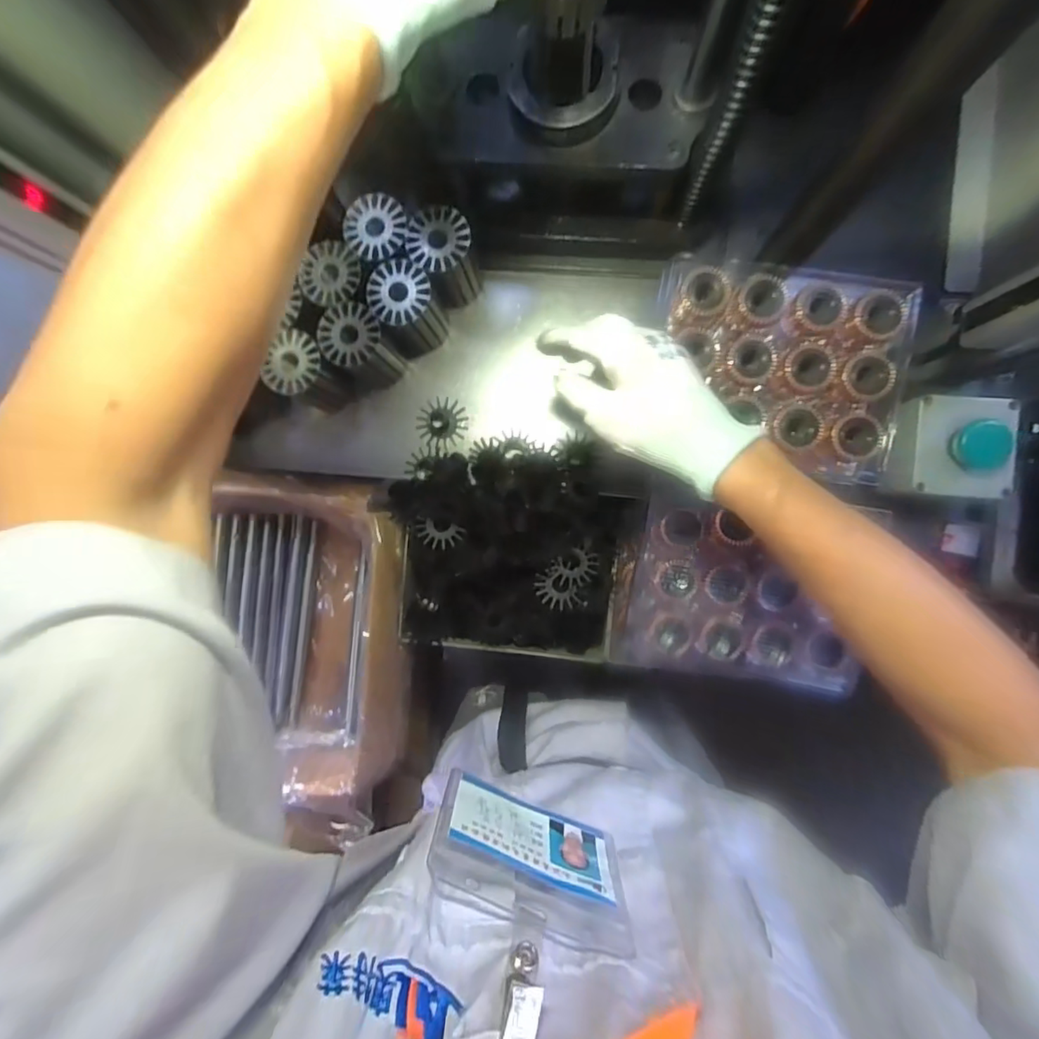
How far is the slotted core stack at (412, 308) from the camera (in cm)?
48.7
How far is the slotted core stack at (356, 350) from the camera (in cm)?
49.1
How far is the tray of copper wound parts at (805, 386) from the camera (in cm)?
42.6
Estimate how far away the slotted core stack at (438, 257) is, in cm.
48.3
